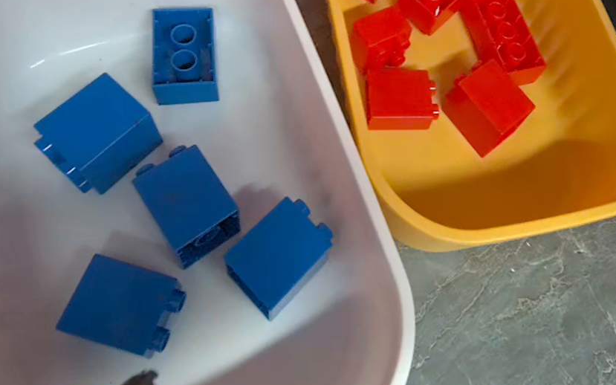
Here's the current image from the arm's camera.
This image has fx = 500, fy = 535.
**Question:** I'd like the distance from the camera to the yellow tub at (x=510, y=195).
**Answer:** 28.8 centimeters

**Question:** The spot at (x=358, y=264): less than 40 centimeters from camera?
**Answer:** yes

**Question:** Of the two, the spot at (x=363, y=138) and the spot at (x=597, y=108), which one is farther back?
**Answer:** the spot at (x=597, y=108)

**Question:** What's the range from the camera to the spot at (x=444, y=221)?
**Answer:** 28.1 centimeters

